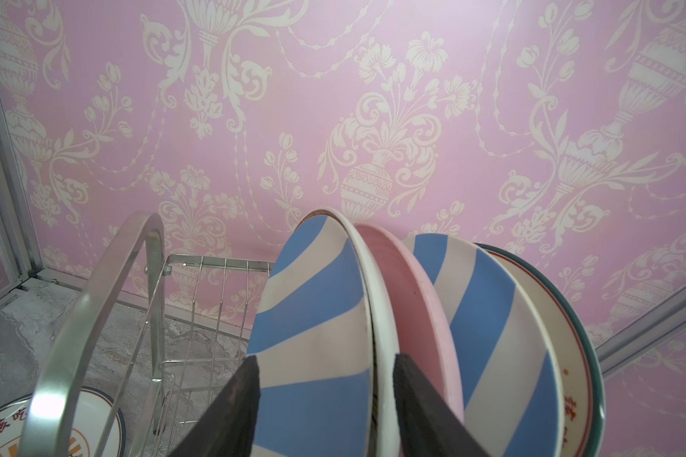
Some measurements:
Give the lateral move that would center the gripper on the blue-white striped plate located at x=512, y=384.
[A] left: 4.7 inches
[B] right: 4.7 inches
=> B
how far do I still have to push forward to be even with the blue-white striped plate located at x=512, y=384
[A] 0.3 inches
[B] 0.9 inches
[C] 1.7 inches
[D] 0.5 inches
=> C
vertical offset, wrist-cam image, gripper line to the blue-white striped plate located at x=512, y=384
[A] down: 2.9 inches
[B] up: 2.9 inches
=> A
